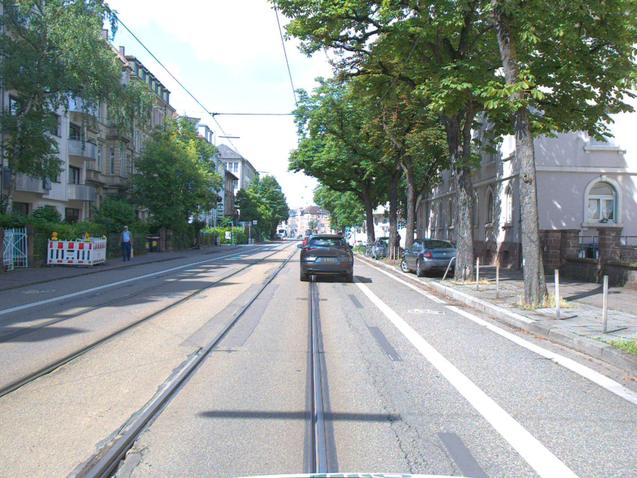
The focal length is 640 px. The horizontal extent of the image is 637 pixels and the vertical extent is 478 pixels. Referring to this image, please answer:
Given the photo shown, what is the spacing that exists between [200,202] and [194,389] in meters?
46.6

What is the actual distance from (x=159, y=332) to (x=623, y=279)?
46.0ft

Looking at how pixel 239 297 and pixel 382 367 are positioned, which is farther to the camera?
pixel 239 297

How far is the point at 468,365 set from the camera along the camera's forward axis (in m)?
7.97

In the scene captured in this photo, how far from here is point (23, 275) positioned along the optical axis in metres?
22.7

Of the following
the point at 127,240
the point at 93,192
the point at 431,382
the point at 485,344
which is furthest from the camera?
the point at 93,192

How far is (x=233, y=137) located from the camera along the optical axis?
5067cm

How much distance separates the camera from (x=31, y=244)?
25182 millimetres

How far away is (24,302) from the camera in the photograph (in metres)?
14.6

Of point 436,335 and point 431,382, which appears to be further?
point 436,335

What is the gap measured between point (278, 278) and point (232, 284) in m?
3.60

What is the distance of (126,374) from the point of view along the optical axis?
7.14 m

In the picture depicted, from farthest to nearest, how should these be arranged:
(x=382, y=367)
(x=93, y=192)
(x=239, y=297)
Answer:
(x=93, y=192), (x=239, y=297), (x=382, y=367)

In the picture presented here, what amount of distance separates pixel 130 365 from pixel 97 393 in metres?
1.33

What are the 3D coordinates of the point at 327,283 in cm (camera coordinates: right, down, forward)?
(31, 138, 2094)

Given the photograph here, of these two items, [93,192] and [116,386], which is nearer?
[116,386]

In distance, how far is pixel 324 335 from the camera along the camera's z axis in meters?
9.96

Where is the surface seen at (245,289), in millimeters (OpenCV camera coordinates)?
(-2097, 1368, 18394)

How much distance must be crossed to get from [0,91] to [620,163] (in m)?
27.6

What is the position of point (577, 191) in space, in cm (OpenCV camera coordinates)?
(1045, -184, 2580)

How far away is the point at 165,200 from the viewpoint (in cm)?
5148

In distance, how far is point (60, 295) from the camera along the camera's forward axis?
1609 cm

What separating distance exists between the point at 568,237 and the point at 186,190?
42.0 metres
